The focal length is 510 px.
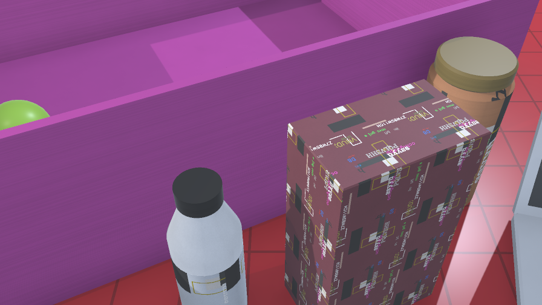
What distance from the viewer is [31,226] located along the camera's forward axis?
13.92 inches

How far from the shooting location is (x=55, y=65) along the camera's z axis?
664 mm

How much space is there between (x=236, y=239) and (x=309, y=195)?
0.058 metres

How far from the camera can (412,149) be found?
28.7 centimetres

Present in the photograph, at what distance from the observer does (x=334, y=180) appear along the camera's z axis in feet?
0.889

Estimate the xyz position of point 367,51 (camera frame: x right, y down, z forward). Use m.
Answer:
(0.075, -0.079, 0.398)

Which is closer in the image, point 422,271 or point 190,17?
point 422,271

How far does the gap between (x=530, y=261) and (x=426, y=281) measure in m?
0.101

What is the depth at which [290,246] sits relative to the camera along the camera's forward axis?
37.6 centimetres

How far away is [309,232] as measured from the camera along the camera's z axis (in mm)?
330

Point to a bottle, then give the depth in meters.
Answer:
[205,242], 0.315 meters

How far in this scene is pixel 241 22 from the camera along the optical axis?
74.2 cm

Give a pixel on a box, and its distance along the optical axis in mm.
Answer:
[377,196], 284 mm

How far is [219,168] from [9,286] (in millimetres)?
177

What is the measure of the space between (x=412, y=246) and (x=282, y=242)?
141 millimetres

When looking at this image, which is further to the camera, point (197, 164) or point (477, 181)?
point (477, 181)

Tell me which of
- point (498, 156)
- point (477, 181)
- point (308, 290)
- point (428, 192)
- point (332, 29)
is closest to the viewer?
point (428, 192)

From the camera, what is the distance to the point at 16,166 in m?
0.319

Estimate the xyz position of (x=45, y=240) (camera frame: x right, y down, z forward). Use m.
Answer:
(-0.162, 0.063, 0.367)
